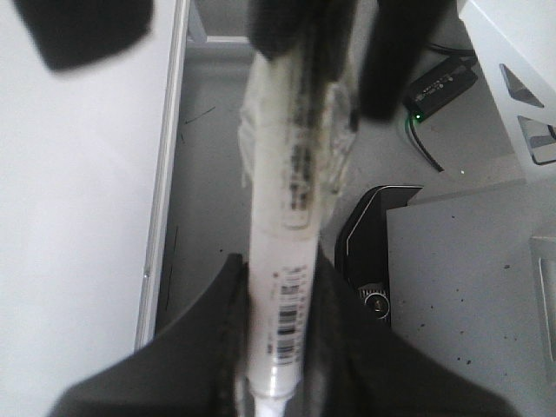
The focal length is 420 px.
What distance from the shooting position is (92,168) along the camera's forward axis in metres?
0.342

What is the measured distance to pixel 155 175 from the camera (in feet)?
1.296

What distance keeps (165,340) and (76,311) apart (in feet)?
0.944

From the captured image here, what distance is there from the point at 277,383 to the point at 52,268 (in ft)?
0.854

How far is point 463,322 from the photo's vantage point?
0.601m

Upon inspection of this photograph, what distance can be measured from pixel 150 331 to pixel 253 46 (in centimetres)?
34.0

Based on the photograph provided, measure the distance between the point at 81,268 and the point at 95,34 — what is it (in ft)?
0.895

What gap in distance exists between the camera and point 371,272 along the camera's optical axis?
2.955 feet

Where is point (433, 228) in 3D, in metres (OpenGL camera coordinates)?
(0.250, -0.063, -0.689)

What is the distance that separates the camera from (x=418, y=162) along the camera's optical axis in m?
1.126

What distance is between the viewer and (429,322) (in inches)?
26.92

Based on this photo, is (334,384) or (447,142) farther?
(447,142)

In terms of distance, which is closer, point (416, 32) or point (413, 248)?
point (416, 32)

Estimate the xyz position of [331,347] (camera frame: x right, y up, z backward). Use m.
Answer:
(0.009, -0.028, -0.074)

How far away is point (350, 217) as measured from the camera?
3.502ft

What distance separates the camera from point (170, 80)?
42.2 centimetres

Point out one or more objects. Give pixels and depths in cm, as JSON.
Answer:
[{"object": "white marker", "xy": [287, 244], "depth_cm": 9.1}, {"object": "whiteboard", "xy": [69, 200], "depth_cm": 32.3}]

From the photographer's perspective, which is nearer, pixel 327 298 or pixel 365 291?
pixel 327 298
